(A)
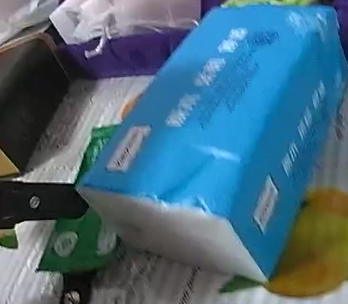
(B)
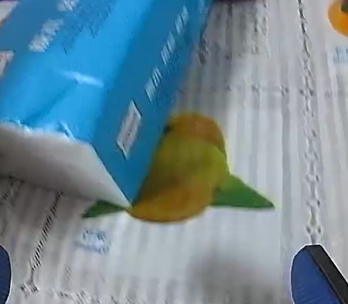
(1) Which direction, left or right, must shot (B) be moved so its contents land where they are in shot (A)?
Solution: right
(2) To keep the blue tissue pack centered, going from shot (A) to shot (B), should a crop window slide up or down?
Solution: up
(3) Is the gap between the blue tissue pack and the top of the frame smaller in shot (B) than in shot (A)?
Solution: yes
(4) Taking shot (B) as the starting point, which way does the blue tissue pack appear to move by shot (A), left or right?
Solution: right
